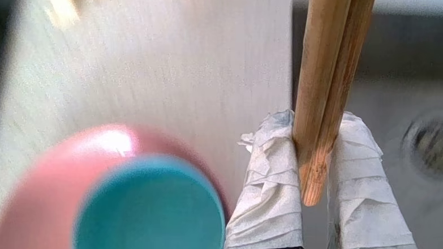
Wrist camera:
| range offset the spot at pixel (220, 16) behind the spot at pixel (171, 213) | 53 millimeters |
| distance camera to the bowl at (149, 234) | 326 millimeters |
| depth reading for the spot at pixel (403, 139) | 579 millimeters |
| straight-line distance the spot at pixel (289, 54) to the bowl at (149, 234) | 211 millimeters |
